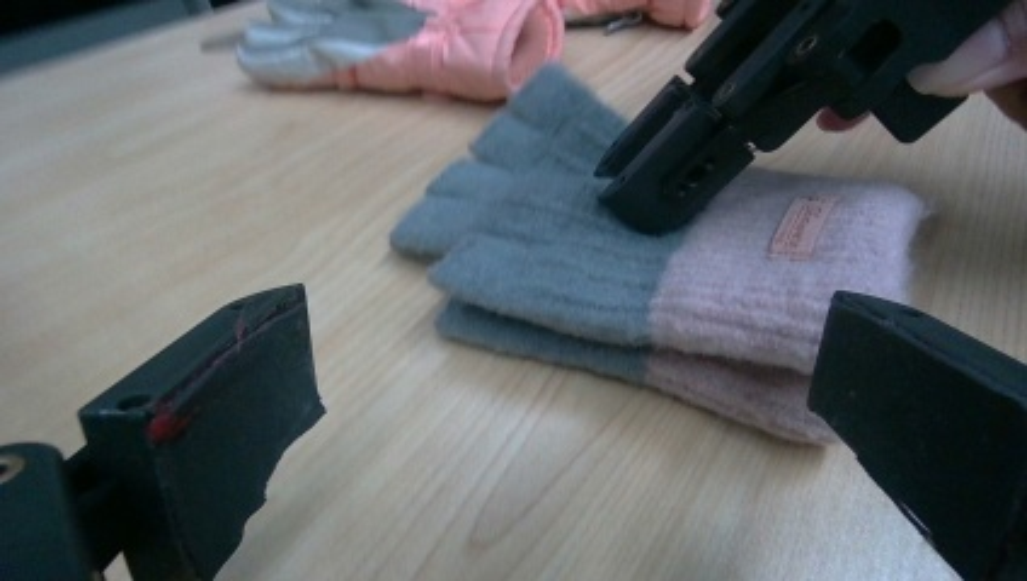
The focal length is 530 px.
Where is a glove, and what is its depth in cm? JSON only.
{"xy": [451, 47], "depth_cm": 26.5}
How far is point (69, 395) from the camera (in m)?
0.16
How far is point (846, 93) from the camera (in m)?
0.13
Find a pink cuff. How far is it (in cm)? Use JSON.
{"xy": [485, 42], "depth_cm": 25.7}
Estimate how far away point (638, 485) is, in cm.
12.9
